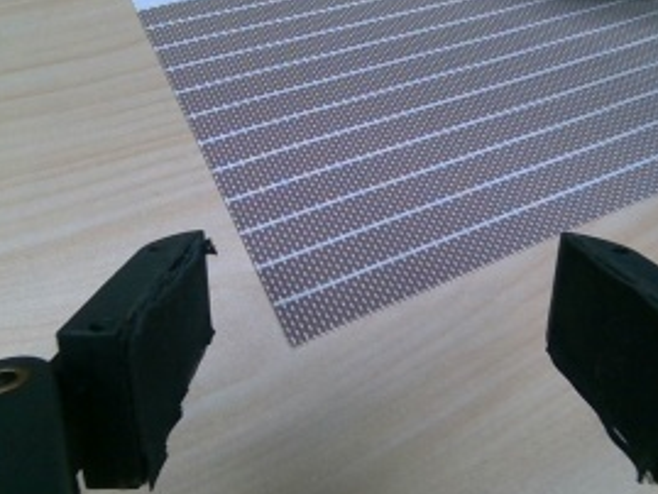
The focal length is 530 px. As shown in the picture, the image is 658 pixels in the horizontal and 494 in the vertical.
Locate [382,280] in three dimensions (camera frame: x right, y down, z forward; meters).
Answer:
(0.015, 0.009, 0.152)

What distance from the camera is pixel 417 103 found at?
0.190 m

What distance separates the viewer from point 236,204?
0.535 feet

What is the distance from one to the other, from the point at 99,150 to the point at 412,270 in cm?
10.6

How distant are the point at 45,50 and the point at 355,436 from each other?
0.574ft

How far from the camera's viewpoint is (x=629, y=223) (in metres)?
0.168

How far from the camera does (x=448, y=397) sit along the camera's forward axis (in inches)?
5.33

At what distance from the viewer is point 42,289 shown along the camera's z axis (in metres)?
0.145

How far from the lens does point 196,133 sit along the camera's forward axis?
177 millimetres

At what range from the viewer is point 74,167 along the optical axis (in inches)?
6.58

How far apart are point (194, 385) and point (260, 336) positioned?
2.1 cm

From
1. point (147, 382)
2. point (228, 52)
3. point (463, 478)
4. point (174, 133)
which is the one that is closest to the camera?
point (147, 382)

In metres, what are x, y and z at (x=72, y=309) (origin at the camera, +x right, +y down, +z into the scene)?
(-0.068, 0.017, 0.142)

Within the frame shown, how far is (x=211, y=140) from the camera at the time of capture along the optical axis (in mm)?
176

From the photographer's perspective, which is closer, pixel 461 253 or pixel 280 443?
pixel 280 443

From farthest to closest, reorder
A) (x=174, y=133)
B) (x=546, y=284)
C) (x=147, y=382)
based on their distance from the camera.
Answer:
1. (x=174, y=133)
2. (x=546, y=284)
3. (x=147, y=382)

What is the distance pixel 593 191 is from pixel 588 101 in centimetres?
4.4

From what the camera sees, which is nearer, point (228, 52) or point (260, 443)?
point (260, 443)

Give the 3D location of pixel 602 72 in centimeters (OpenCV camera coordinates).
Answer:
(10.8, -6.9, 20.5)

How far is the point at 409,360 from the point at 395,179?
6.0cm

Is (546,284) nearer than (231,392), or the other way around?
(231,392)

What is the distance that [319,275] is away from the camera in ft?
0.498
